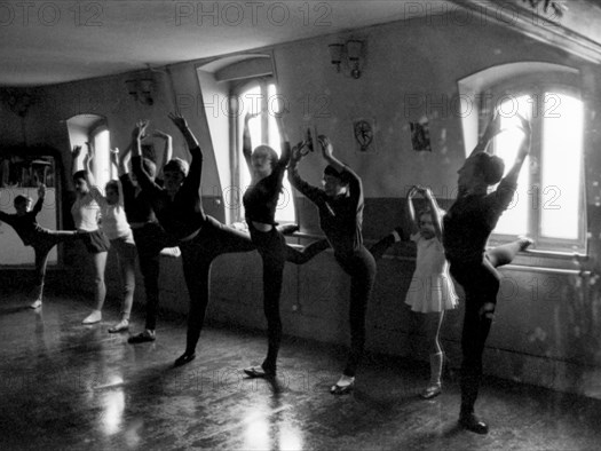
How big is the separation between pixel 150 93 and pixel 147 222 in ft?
8.48

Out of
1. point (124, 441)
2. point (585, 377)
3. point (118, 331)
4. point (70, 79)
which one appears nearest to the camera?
point (124, 441)

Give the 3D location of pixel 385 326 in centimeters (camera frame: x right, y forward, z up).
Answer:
(81, 617, -97)

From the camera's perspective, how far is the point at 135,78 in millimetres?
8092

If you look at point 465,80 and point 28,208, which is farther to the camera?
point 28,208

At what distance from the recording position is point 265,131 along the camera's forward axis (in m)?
7.20

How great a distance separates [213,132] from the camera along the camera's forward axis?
7570 mm

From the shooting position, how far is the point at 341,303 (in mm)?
6518

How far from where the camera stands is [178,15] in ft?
17.6

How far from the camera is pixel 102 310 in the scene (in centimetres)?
812

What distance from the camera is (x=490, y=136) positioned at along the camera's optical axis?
421 cm

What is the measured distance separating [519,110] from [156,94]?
466 cm

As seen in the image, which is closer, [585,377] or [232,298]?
[585,377]

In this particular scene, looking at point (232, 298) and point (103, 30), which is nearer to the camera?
point (103, 30)

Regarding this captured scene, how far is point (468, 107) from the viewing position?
5452 millimetres

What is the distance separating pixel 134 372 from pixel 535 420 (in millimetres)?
3271

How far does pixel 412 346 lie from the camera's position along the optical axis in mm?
5972

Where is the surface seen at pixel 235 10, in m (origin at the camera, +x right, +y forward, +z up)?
(-0.53, 5.25, 1.75)

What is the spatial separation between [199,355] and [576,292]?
11.1 feet

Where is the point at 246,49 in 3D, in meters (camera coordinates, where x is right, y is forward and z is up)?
(-0.56, 6.70, 1.83)

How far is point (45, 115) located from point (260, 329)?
5.19 meters

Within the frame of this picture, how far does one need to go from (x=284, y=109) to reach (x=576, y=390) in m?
3.72

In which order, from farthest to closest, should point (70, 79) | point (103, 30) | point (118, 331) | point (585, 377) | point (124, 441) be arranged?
point (70, 79)
point (118, 331)
point (103, 30)
point (585, 377)
point (124, 441)
